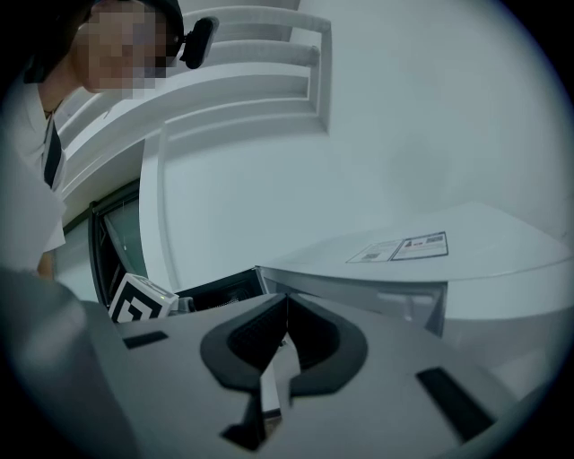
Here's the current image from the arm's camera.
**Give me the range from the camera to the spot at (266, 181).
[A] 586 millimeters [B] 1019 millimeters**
[A]

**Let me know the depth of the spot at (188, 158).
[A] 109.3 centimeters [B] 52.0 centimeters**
[B]

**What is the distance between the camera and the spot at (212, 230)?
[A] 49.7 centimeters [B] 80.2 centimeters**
[A]

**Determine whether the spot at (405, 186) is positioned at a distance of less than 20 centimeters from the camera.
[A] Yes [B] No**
[B]

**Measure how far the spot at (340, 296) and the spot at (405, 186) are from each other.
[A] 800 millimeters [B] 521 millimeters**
[B]

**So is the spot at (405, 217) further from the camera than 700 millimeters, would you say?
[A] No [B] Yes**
[A]

